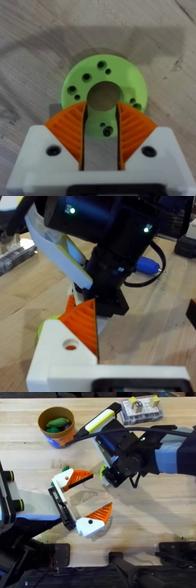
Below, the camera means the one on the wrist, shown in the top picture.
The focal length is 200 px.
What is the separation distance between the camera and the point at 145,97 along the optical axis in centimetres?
20.4

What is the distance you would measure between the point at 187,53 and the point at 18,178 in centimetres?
19.6

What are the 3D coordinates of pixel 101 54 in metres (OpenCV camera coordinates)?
(0.004, -0.045, 0.203)

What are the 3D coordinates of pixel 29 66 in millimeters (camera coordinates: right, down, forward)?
(-70, -32, 200)

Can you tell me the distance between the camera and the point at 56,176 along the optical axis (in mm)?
98

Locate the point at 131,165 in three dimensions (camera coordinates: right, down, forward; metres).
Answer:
(0.018, 0.037, 0.109)

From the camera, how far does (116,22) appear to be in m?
0.196

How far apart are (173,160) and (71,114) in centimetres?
8.3

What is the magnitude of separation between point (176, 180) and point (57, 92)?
145mm

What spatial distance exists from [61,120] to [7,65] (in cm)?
9.3

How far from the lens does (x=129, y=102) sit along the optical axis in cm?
20.3

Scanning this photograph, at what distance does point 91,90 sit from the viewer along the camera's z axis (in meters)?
0.210

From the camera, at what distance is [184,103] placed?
228mm

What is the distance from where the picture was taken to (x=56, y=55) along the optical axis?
199 millimetres

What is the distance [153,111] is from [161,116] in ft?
0.041

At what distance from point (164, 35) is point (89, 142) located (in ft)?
0.467

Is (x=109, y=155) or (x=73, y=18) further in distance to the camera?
(x=109, y=155)

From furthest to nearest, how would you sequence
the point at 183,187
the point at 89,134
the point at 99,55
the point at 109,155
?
the point at 109,155 → the point at 89,134 → the point at 99,55 → the point at 183,187

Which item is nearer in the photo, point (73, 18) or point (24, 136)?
point (73, 18)

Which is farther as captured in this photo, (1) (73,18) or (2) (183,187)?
(1) (73,18)

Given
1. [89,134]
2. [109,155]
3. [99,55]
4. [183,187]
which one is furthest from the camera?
[109,155]

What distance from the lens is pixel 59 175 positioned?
0.323 ft

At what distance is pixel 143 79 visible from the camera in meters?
0.199
